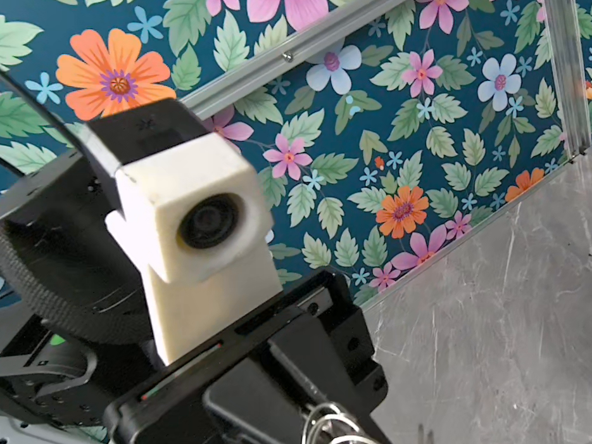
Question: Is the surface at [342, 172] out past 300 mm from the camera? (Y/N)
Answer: Y

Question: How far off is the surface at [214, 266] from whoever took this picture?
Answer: 15 cm

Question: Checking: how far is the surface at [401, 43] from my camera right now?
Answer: 66 cm

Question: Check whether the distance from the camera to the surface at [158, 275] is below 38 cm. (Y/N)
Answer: Y

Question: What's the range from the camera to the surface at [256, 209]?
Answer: 15 cm

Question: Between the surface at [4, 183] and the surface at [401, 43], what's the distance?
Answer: 55 cm

